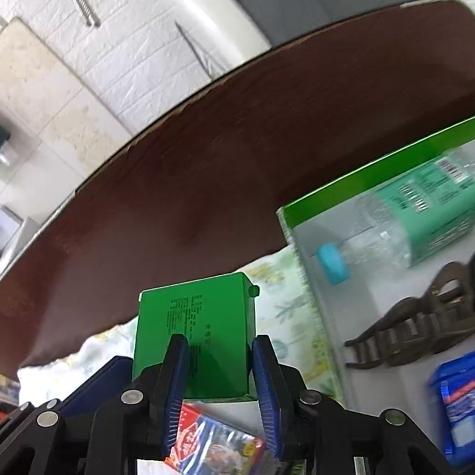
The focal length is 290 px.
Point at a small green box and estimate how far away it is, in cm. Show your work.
Location: (214, 309)
Endpoints: (193, 399), (197, 280)
Size in pixels = sqrt((197 - 193)**2 + (399 - 280)**2) = 119 px
Real size ~ 5.4 cm
Distance = focal length * real size / size in pixels = 290 * 5.4 / 119 = 13.2 cm
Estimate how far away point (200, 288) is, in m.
0.131
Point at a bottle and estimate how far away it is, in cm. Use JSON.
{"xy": [433, 204], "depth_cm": 14.3}
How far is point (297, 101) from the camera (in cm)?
15.3
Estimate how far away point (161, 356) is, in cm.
12.5
